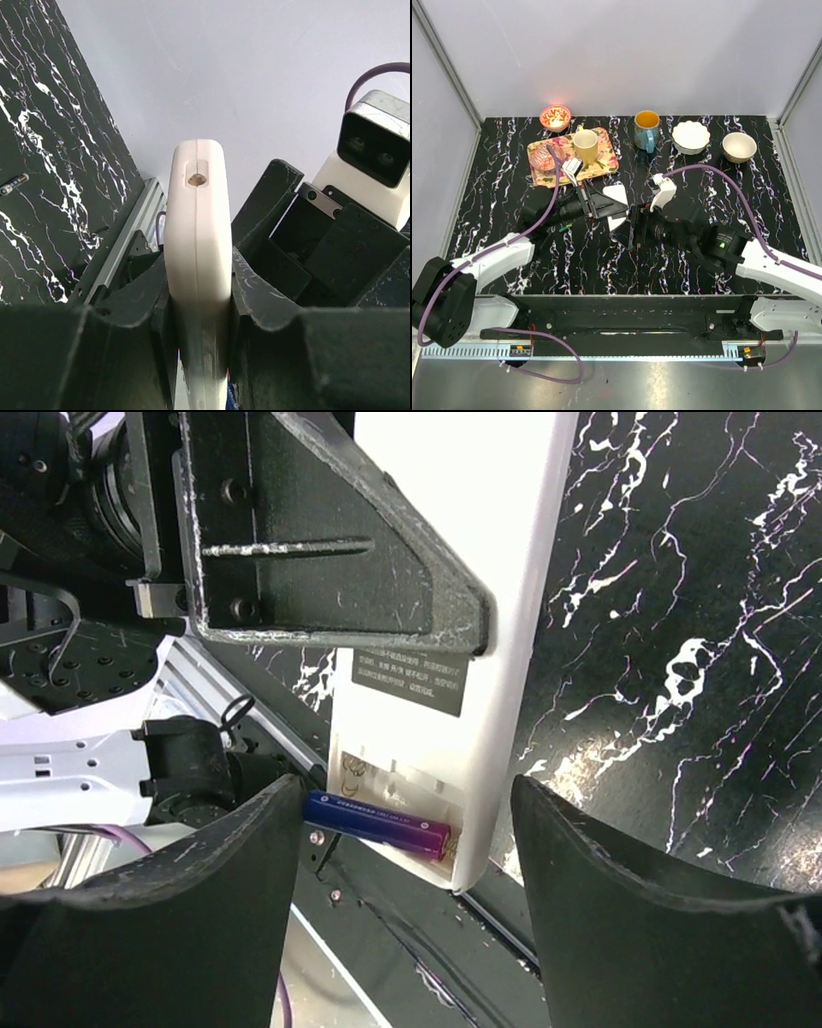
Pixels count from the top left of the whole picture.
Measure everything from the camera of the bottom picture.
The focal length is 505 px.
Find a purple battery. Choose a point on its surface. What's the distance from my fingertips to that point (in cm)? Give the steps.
Where the fingertips would meet: pixel (409, 791), depth ≈ 14.9 cm
Purple battery: pixel (377, 821), depth ≈ 13.8 cm
Forward = object depth - fingertip depth = 13.8 - 14.9 = -1.1 cm
Right of the fingertips ≈ -0.9 cm
Down from the fingertips ≈ 0.7 cm
Distance = √(forward² + right² + down²) = √((-1.1)² + (-0.9)² + 0.7²) = 1.6 cm
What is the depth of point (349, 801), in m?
0.145
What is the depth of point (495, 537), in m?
0.103
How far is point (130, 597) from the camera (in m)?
0.225
